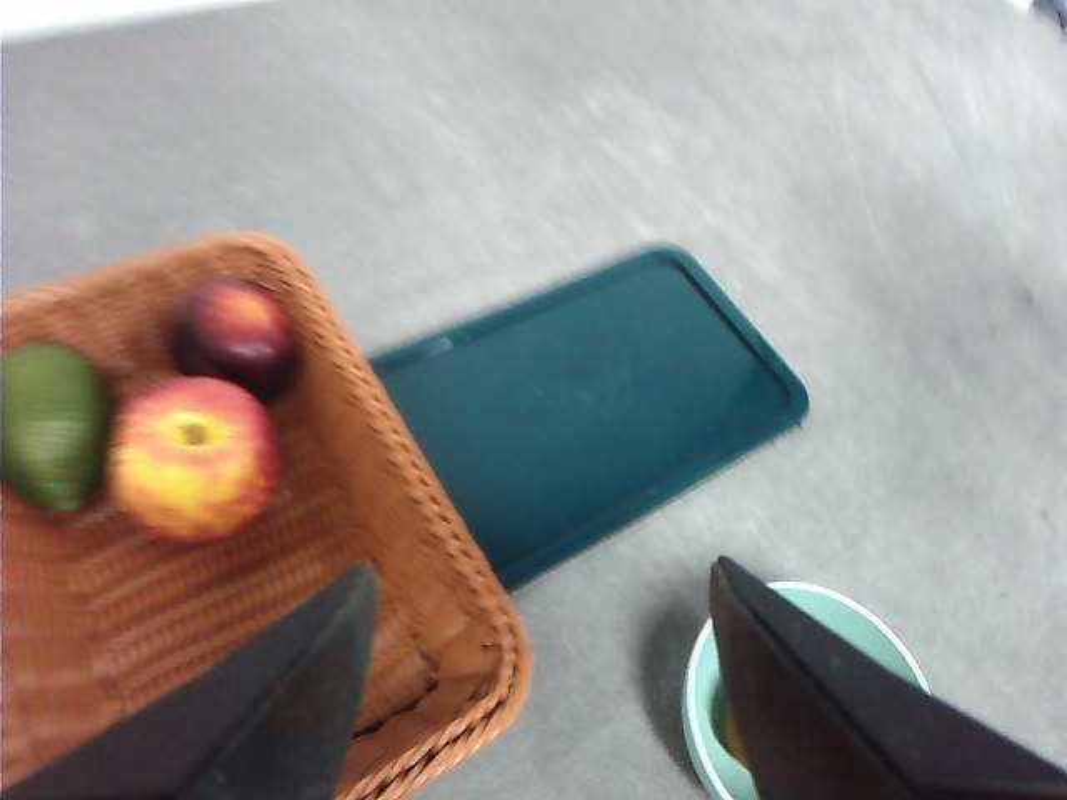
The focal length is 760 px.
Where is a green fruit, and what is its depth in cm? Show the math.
Pixel: (50, 425)
Opposite edges: (56, 344), (56, 510)
Size in the image = 510 − 344 = 166 px
True size ≈ 7.8 cm
Distance = focal length × true size ÷ size in the image = 760 × 7.8 ÷ 166 = 35.7 cm
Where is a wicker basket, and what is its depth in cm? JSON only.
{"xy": [335, 552], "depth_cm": 38.7}
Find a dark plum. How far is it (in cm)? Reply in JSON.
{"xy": [239, 334], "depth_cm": 37.3}
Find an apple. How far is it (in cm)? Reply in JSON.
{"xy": [192, 455], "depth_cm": 33.0}
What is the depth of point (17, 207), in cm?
47.4
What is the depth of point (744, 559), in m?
0.437
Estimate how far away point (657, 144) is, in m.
0.619
